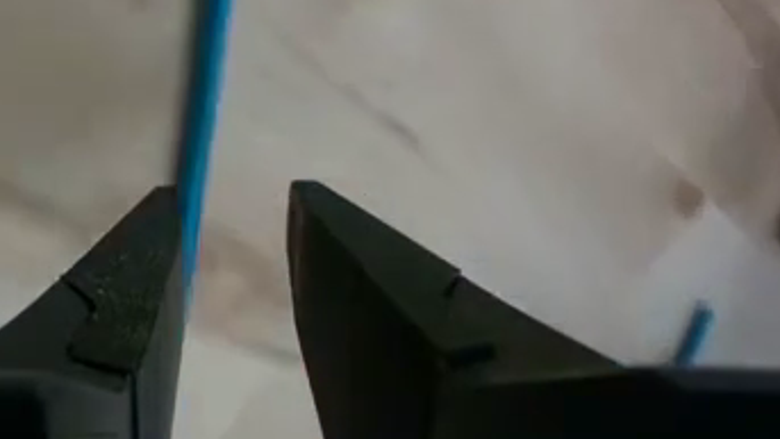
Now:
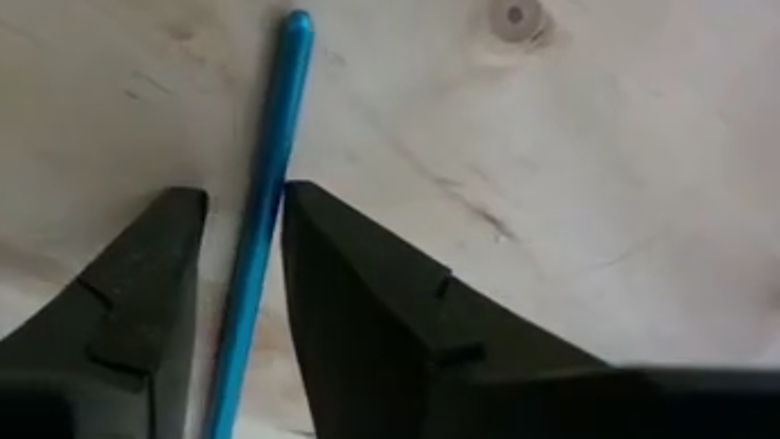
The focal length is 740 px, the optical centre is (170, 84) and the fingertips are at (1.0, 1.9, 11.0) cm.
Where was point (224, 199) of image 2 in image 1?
[159, 110]
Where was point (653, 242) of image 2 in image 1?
[546, 147]
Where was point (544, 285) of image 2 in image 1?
[451, 189]
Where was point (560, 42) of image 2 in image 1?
out of view
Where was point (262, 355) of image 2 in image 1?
[207, 270]
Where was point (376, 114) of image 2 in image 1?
[283, 28]
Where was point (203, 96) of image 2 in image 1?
[133, 15]
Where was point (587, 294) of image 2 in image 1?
[491, 196]
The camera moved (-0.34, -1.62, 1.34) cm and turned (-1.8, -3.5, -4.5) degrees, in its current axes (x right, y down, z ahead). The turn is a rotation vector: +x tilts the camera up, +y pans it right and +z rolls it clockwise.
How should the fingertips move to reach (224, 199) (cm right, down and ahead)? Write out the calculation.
In image 1: (159, 110)
Lens distortion: small
With the camera's turn undone = (159, 110) rotated by (1.8, 3.5, 4.5) degrees = (203, 88)
Disparity in y = 88 - 199 = -111 px
Pixels from centre = 88 - 84 = 4 px
Depth = (focal length * move down - pixels from centre * move ahead) / disparity = (740 * (-1.62) - 4 * 1.34) / (-111) = (-1198.8 - 5.36) / (-111) = -1204.16 / (-111) = 10.8 cm
Right of the camera = (x - centre x) * depth / focal length = (224 - 170) * 10.8 / 740 = 0.8 cm
Down from the camera = (y - centre y) * depth / focal length = (199 - 84) * 10.8 / 740 = 1.7 cm
Offset = (right, down, depth) - fingertips = (0.8, 1.7, 10.8) - (1.0, 1.9, 11.0) = (-0.2, -0.2, -0.2) cm
If I closed now, would that point be between the fingertips? yes
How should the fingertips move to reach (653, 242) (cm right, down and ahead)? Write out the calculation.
In image 1: (546, 147)
Lens distortion: small
With the camera's turn undone = (546, 147) rotated by (1.8, 3.5, 4.5) degrees = (598, 157)
Disparity in y = 157 - 242 = -85 px
Pixels from centre = 157 - 84 = 73 px
Depth = (focal length * move down - pixels from centre * move ahead) / disparity = (740 * (-1.62) - 73 * 1.34) / (-85) = (-1198.8 - 97.82) / (-85) = -1296.62 / (-85) = 15.3 cm
Right of the camera = (x - centre x) * depth / focal length = (653 - 170) * 15.3 / 740 = 10.0 cm
Down from the camera = (y - centre y) * depth / focal length = (242 - 84) * 15.3 / 740 = 3.3 cm
Offset = (right, down, depth) - fingertips = (10.0, 3.3, 15.3) - (1.0, 1.9, 11.0) = (9.0, 1.4, 4.3) cm
If I closed now, would that point be between the fingertips? no
